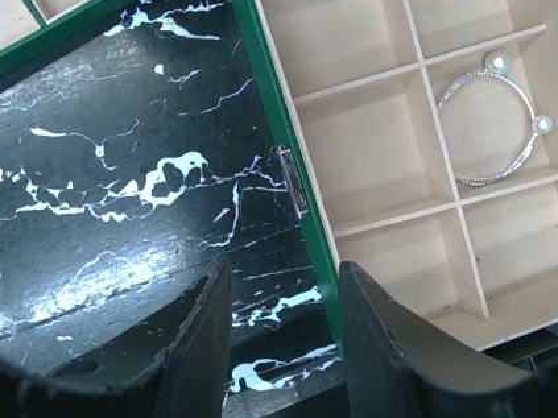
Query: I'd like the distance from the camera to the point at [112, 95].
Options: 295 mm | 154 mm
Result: 295 mm
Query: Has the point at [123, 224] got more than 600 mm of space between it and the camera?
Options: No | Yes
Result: No
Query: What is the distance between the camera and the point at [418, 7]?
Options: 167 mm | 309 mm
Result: 309 mm
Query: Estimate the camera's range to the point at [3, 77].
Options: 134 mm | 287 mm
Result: 287 mm
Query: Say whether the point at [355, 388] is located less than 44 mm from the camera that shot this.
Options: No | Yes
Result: No
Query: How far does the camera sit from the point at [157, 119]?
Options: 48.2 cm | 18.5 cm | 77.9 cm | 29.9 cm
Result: 29.9 cm
